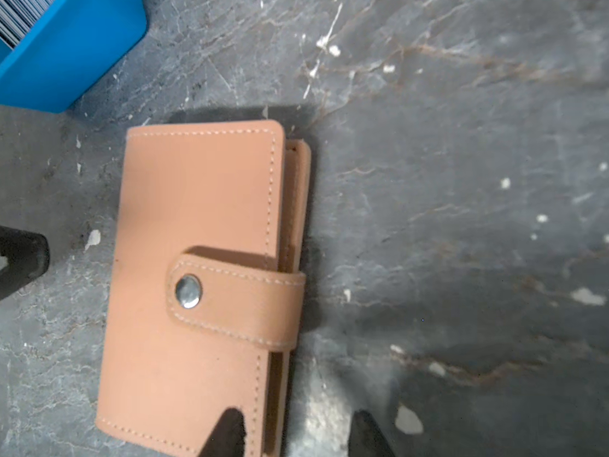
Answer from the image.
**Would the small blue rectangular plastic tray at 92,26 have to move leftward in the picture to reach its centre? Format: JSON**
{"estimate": "no"}

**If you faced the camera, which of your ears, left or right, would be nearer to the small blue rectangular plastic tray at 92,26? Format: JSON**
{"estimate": "right"}

